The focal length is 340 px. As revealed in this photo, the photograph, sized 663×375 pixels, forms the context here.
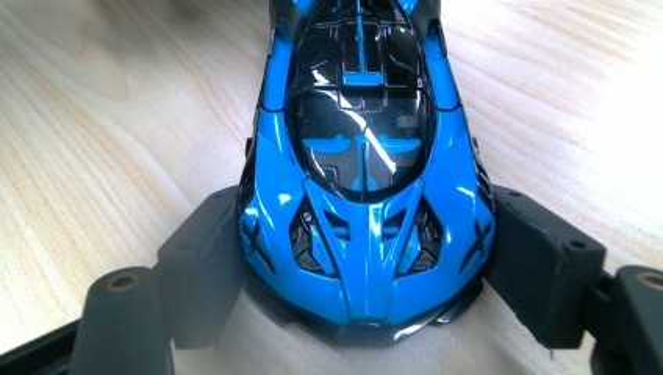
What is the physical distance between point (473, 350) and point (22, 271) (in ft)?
0.440

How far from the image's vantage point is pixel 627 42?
0.153 metres

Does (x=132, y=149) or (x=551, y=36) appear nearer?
(x=132, y=149)

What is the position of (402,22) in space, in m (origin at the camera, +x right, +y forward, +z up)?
(0.019, 0.090, 0.044)

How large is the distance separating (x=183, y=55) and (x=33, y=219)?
0.287ft

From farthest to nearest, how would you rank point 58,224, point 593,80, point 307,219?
point 593,80 > point 58,224 > point 307,219

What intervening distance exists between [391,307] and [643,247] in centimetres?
9.2

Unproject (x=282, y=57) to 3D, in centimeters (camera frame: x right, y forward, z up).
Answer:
(-1.3, 9.2, 3.5)

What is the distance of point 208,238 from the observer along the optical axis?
67mm

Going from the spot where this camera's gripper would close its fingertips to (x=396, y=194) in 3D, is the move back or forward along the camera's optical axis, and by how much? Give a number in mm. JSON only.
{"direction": "back", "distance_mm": 38}

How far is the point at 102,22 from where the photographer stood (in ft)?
0.544

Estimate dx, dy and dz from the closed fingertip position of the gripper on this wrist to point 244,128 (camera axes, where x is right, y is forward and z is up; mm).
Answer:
(-42, 18, 29)

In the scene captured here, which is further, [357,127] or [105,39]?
[105,39]

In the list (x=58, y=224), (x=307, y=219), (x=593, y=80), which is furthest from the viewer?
(x=593, y=80)

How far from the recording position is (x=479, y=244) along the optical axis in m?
0.074

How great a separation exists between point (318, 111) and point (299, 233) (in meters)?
0.029

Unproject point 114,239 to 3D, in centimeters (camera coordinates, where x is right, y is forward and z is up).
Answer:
(-6.9, 10.8, -1.7)

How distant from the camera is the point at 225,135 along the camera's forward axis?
5.07 inches

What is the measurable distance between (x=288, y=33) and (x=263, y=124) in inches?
1.14

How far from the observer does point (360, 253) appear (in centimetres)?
7.0

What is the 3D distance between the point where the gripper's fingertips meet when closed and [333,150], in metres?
0.038

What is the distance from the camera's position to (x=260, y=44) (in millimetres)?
155

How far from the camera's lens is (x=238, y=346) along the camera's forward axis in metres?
0.092

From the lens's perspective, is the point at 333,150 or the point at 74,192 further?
the point at 74,192

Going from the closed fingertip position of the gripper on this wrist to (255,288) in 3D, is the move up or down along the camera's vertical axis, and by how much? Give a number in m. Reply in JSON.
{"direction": "down", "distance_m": 0.018}

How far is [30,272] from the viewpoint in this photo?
103 mm

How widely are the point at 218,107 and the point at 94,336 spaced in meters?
0.103
